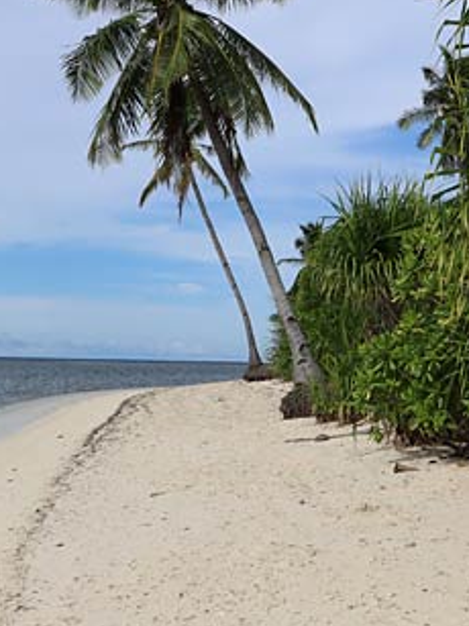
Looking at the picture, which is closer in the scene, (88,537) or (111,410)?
(88,537)

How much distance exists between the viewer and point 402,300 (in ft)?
35.4

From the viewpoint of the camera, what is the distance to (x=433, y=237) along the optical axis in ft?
29.0

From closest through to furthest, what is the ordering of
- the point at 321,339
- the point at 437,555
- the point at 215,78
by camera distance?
the point at 437,555
the point at 321,339
the point at 215,78

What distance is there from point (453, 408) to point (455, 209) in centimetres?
302

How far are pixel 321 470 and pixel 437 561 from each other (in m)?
3.47

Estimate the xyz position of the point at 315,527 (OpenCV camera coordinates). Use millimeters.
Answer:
(536, 1447, 7210)

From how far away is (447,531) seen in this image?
22.3 feet

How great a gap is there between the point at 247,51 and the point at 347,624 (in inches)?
578

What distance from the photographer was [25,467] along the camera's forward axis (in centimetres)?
1214

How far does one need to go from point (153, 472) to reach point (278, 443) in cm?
209

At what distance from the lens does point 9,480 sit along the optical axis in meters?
11.1

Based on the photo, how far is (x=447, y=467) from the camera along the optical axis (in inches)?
349

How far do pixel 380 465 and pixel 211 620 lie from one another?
4.40 meters

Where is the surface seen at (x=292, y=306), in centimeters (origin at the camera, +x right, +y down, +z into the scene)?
(94, -11, 1704)

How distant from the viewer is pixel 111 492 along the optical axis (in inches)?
368

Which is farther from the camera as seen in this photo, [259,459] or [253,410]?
[253,410]

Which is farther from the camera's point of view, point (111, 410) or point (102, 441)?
point (111, 410)

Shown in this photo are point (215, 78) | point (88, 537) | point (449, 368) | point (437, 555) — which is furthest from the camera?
point (215, 78)

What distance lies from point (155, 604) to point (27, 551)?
5.96ft

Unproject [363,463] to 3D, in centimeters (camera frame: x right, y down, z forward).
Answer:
(117, 136, 967)

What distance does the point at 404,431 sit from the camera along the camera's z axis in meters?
9.99

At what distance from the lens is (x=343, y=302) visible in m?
12.3
